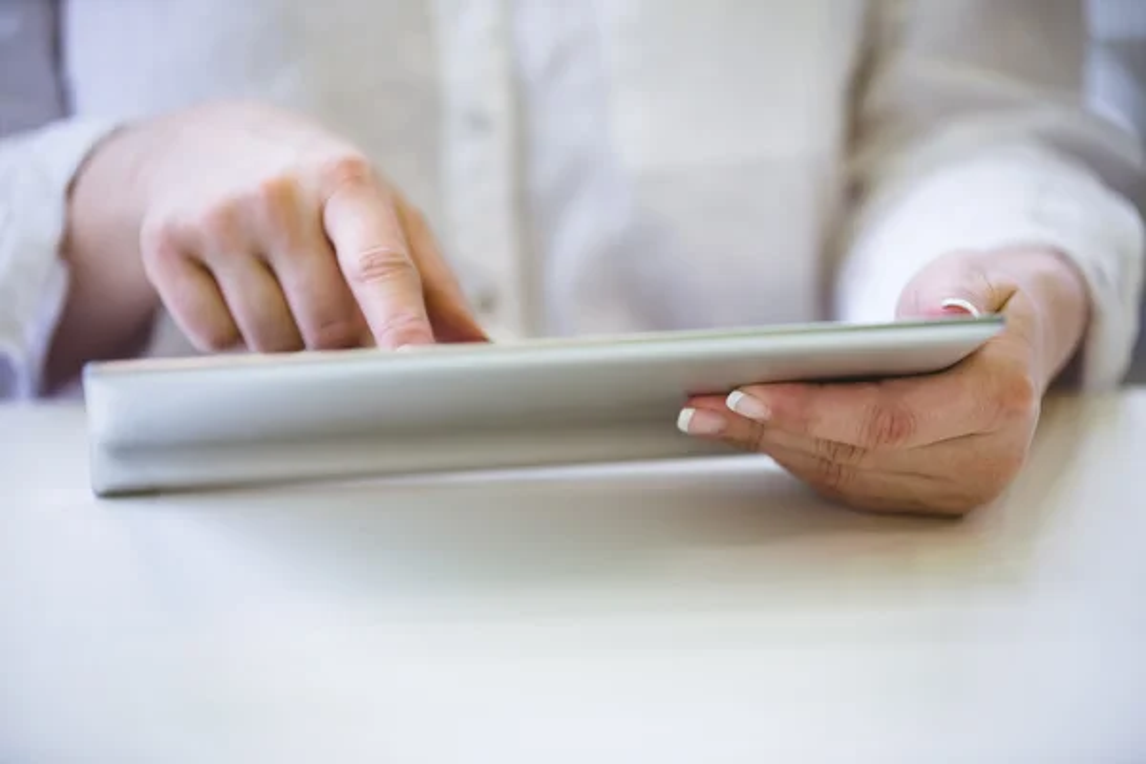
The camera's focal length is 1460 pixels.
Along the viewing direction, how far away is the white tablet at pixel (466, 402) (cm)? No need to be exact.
38 cm.
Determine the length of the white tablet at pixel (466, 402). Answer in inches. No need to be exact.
9 in.
